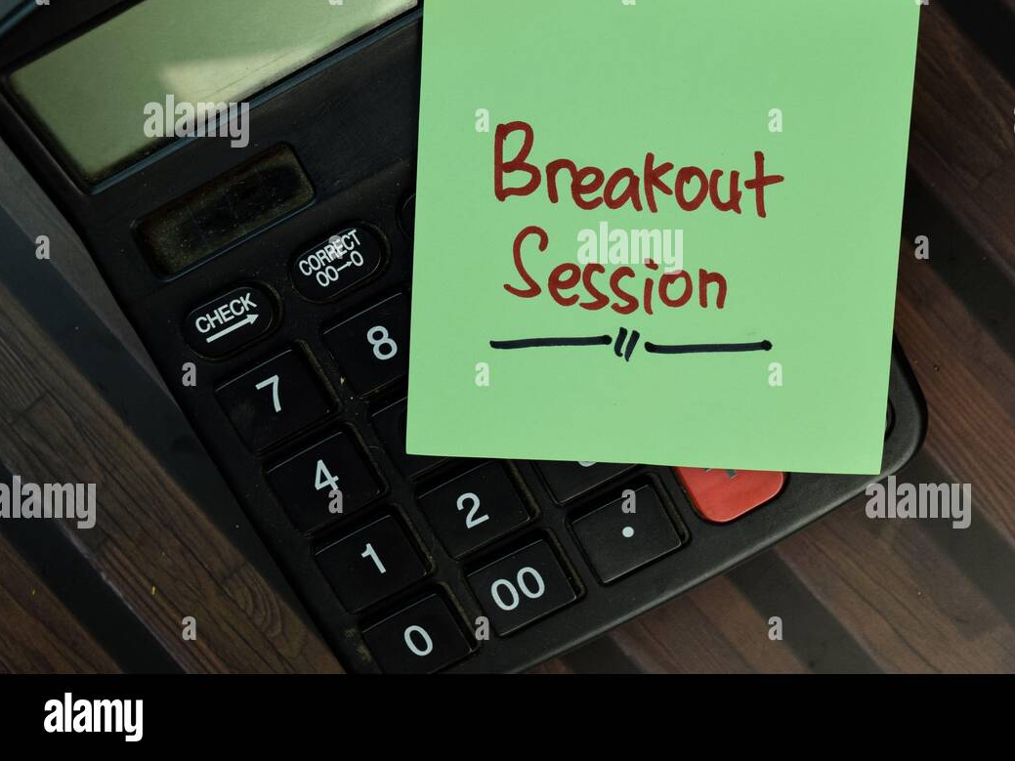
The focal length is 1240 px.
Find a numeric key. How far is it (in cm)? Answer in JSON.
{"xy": [274, 399], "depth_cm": 19.0}
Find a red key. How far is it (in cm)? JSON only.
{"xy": [728, 490], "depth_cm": 19.9}
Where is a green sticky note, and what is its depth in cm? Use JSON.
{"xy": [658, 217], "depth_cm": 19.6}
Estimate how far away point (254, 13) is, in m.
0.183
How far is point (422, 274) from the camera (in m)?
0.192
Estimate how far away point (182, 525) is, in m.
0.225
